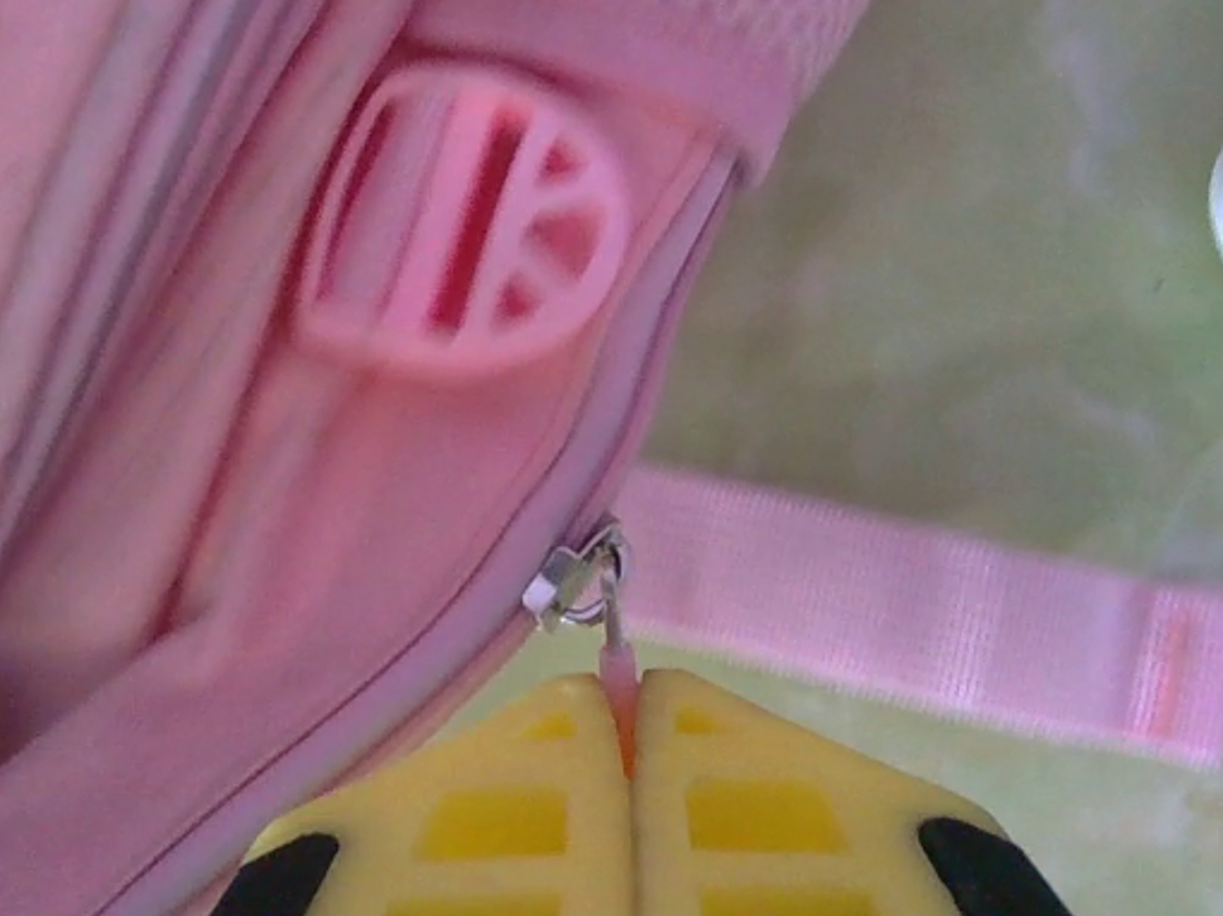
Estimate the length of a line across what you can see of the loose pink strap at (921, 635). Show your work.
True size: about 2.7 cm
Endpoints: (906, 704), (944, 533)
Size in the image = sqrt((944 - 906)^2 + (704 - 533)^2) = 175 px
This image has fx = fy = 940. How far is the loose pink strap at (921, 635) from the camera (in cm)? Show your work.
Distance = focal length * true size / size in the image = 940 * 2.7 / 175 = 14.5 cm
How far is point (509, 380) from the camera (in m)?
0.113
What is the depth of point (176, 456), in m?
0.110
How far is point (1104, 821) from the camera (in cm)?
14.4
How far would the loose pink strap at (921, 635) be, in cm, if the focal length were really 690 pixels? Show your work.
Distance = focal length * true size / size in the image = 690 * 2.7 / 175 = 10.6 cm
